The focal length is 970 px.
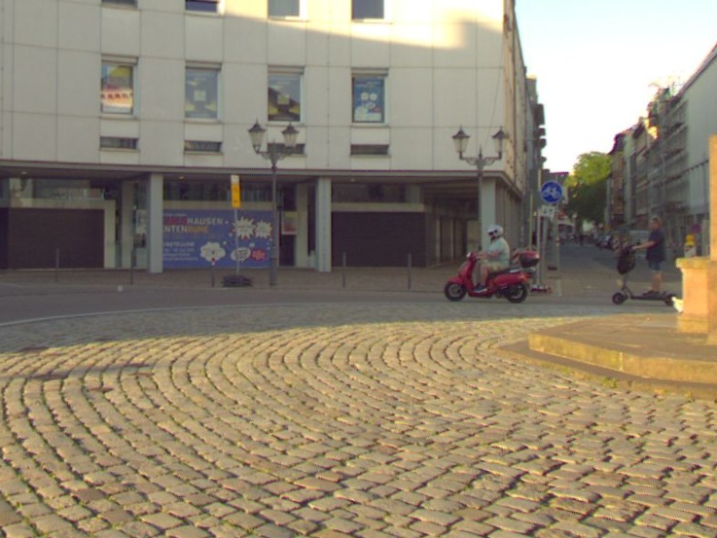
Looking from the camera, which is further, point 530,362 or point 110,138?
point 110,138

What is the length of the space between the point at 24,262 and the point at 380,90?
47.6ft

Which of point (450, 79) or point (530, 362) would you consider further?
point (450, 79)

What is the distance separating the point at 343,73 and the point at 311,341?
26.0 m

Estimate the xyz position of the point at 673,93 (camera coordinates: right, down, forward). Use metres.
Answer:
(24.62, -13.85, 84.38)

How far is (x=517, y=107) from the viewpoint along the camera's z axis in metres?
44.3

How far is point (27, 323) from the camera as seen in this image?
13.8 meters

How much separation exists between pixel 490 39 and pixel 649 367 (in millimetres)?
29797

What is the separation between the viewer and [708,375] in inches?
329

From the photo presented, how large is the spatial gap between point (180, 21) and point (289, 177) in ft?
22.4

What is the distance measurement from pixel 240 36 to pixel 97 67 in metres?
5.56

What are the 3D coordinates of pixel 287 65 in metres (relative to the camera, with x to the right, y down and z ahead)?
(-2.55, -7.19, 35.25)

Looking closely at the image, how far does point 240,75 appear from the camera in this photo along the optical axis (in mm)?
34484

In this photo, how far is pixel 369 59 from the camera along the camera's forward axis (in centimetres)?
3616

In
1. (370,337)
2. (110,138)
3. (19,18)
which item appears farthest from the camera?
(110,138)

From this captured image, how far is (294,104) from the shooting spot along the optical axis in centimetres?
3560

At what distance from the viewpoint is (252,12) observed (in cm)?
3456

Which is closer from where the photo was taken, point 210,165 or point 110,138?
point 110,138

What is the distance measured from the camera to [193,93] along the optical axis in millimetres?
33838

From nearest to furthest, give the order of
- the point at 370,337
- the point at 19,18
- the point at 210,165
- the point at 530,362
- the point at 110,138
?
1. the point at 530,362
2. the point at 370,337
3. the point at 19,18
4. the point at 110,138
5. the point at 210,165

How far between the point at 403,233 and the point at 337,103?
6479 millimetres

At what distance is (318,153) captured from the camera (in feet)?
117

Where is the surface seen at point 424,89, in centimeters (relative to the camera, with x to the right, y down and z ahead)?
(235, -644, 3667)
